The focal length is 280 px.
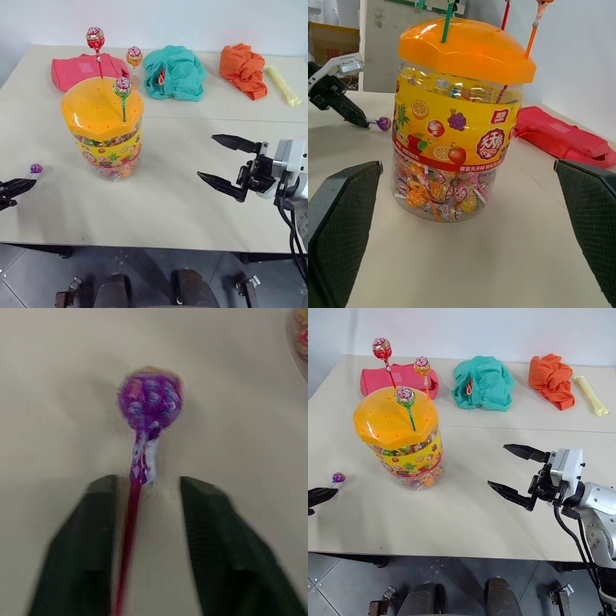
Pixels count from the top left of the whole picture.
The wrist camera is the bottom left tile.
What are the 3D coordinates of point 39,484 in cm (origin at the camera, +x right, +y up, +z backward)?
(-4.3, -0.8, -10.0)

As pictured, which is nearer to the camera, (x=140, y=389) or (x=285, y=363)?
(x=140, y=389)

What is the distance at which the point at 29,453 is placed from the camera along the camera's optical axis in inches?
4.06

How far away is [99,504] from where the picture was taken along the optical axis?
0.243ft

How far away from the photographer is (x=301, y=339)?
17.5 cm

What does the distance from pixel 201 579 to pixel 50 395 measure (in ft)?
0.302

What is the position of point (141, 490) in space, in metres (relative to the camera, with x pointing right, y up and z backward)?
(-0.005, -0.011, -0.104)

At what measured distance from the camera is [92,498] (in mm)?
76

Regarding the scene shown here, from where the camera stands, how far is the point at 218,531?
0.224ft

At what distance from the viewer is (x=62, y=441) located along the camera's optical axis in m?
0.110

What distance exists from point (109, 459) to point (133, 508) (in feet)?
0.083

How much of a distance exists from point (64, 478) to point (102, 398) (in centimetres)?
4.0

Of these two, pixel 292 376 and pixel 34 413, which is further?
pixel 292 376

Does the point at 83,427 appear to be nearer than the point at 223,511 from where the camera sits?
No

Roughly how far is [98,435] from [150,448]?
0.092ft

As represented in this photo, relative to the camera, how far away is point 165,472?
116 mm

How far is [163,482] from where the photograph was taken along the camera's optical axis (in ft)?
0.374
